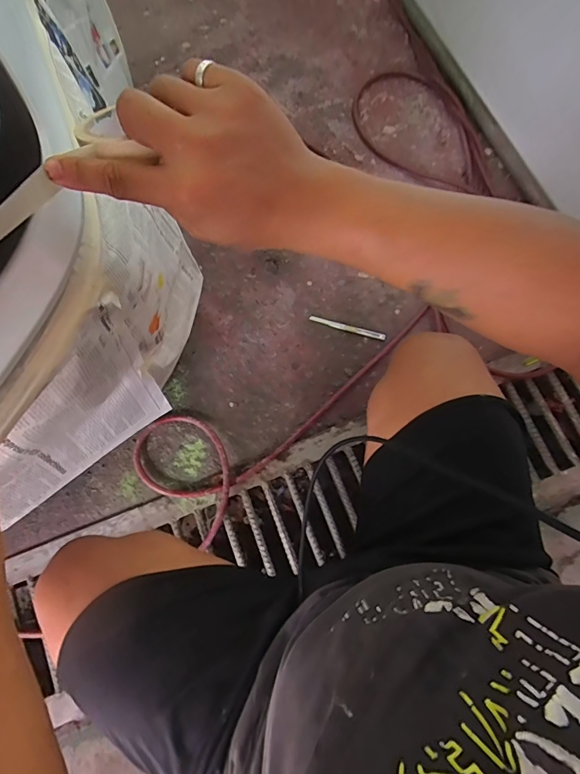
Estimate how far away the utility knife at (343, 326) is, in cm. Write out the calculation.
Edges: (308, 318), (385, 339)
True size across the view ≈ 17.1 cm
Size in the image = √((385 - 308)² + (339 - 318)²) = 80 px
Focal length ≈ 400 px
Distance = focal length × true size / size in the image = 400 × 17.1 / 80 = 85.5 cm
